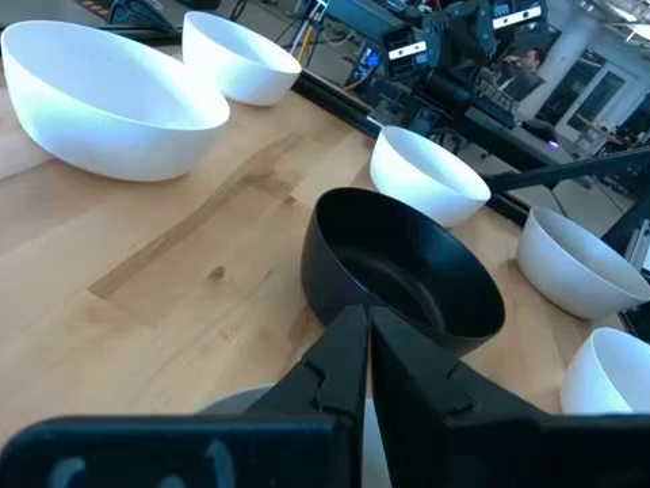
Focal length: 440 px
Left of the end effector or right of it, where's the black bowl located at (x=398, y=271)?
right
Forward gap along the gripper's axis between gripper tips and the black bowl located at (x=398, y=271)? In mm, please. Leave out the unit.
269
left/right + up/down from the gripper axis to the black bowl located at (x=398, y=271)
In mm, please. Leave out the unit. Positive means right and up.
[53, -100]
